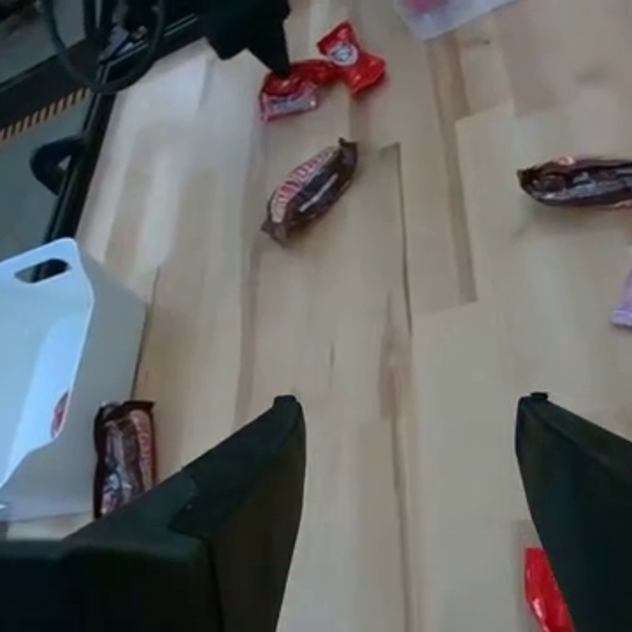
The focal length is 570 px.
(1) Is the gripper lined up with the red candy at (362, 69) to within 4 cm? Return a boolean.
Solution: False
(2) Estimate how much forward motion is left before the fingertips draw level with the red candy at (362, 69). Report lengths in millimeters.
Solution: Around 420 mm
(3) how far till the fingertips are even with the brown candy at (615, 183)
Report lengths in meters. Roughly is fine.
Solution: Around 0.23 m
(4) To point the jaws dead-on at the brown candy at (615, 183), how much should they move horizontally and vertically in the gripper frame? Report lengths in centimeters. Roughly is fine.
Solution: 13 cm to the right, then 2 cm up
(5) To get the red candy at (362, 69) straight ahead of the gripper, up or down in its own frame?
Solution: Up
